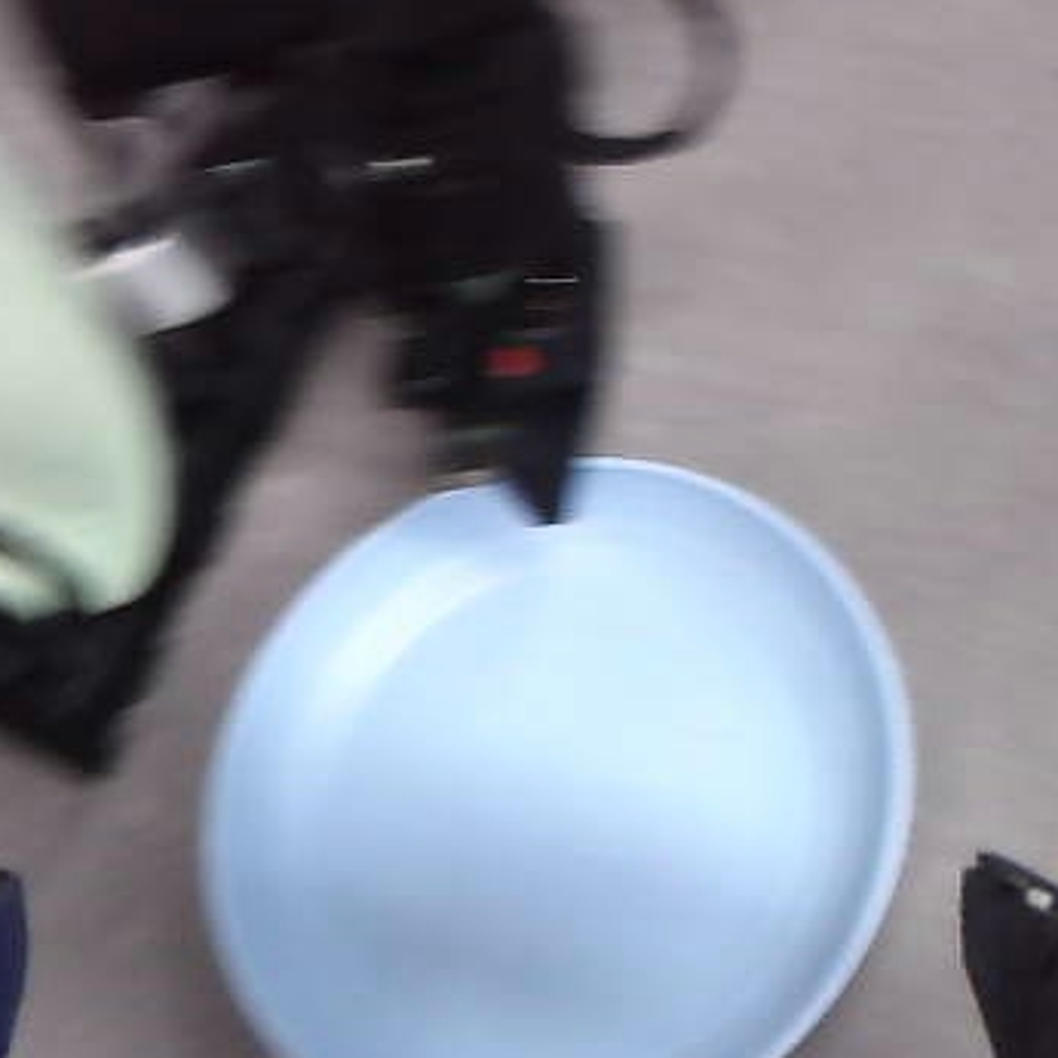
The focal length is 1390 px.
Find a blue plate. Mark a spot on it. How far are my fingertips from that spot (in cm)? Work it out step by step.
Where the fingertips would meet: at (509, 962), depth ≈ 12.3 cm
Blue plate: at (559, 792), depth ≈ 41.0 cm
Forward = object depth - fingertip depth = 41.0 - 12.3 = 28.7 cm
Right of the fingertips ≈ 1.7 cm
Down from the fingertips ≈ 1.9 cm
Total distance = sqrt(forward^2 + right^2 + down^2) = sqrt(28.7^2 + 1.7^2 + 1.9^2) = 28.8 cm
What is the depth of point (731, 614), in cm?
40.5
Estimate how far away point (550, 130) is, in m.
0.344
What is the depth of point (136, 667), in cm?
47.7
